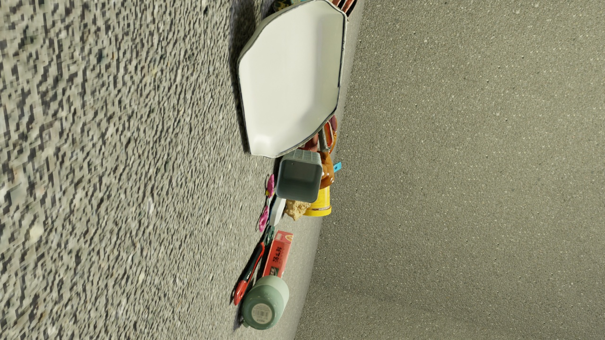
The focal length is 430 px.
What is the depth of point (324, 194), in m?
1.191
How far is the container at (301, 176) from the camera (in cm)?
94.9
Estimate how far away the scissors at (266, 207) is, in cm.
87.9
